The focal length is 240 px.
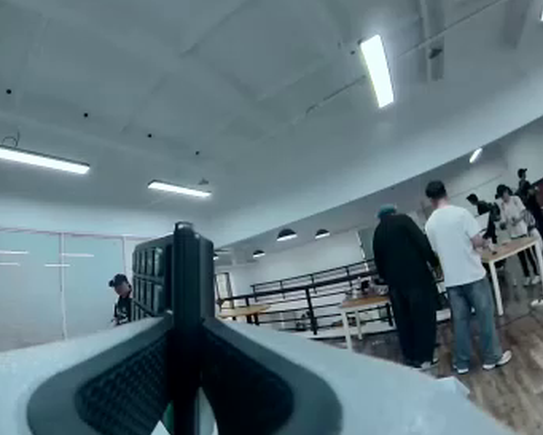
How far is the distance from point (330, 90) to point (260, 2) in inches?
72.76

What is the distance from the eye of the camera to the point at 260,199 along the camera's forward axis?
4.725m

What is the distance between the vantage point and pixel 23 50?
1.179 meters

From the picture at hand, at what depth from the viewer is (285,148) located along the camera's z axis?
15.180 feet

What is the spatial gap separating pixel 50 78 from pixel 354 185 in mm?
4605

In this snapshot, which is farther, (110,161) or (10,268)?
(110,161)

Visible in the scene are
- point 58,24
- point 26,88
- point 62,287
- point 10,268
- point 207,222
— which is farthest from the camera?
point 207,222

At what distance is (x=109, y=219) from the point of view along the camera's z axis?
3.480 metres

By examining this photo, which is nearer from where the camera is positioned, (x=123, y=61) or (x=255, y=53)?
(x=123, y=61)

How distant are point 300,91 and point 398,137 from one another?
1.866 metres

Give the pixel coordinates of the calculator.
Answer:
(185,268)

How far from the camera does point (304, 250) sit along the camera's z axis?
25.759ft

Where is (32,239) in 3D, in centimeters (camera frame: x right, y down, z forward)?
(-318.0, 39.6, 222.4)

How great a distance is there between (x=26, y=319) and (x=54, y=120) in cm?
276.7

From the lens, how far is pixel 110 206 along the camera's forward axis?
11.723 ft

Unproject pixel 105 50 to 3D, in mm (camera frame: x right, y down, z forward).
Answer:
(-1561, -1721, 1689)

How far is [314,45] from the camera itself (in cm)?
255.9

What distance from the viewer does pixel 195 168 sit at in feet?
15.181
